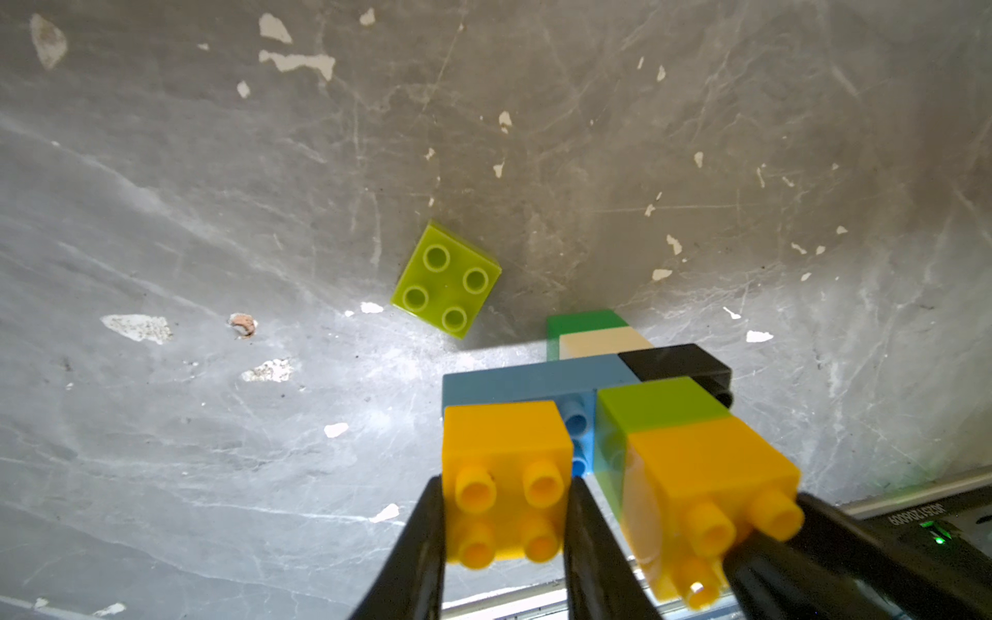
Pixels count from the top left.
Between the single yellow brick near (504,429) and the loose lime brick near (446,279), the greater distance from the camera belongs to the loose lime brick.
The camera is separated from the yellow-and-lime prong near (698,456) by 8.1 centimetres.
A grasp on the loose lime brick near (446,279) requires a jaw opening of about 3.2 centimetres.
